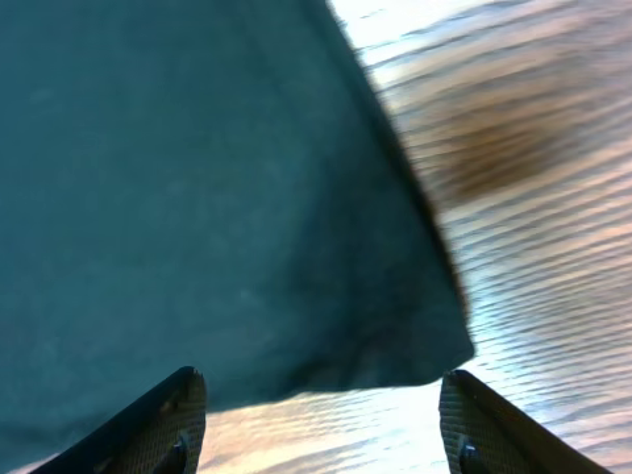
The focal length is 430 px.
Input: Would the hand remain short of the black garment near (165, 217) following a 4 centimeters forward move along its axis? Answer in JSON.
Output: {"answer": true}
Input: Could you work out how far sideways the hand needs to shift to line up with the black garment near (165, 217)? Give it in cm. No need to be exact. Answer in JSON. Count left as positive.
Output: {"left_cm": 6}
